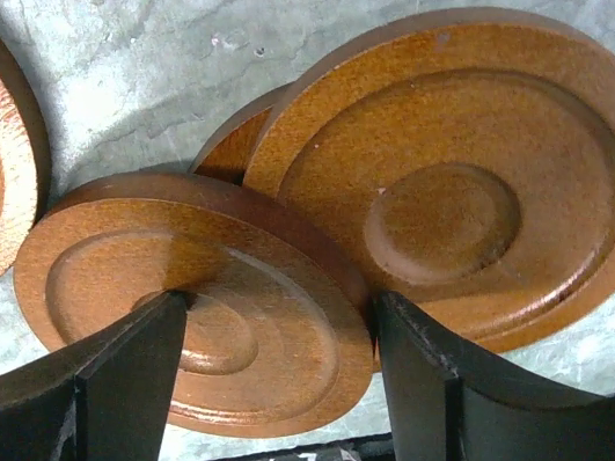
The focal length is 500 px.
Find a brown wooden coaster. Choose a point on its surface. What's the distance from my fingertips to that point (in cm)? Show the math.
Where the fingertips would meet: at (279, 299), depth ≈ 14.9 cm
Brown wooden coaster: at (465, 145), depth ≈ 12.8 cm
Ahead = object depth - fingertip depth = 12.8 - 14.9 = -2.1 cm
Right of the fingertips ≈ 4.8 cm
Down from the fingertips ≈ -4.2 cm
Straight-line distance = sqrt(ahead^2 + right^2 + down^2) = sqrt((-2.1)^2 + 4.8^2 + (-4.2)^2) = 6.7 cm
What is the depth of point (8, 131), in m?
0.13
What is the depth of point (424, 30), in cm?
10.9
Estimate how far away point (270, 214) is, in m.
0.13
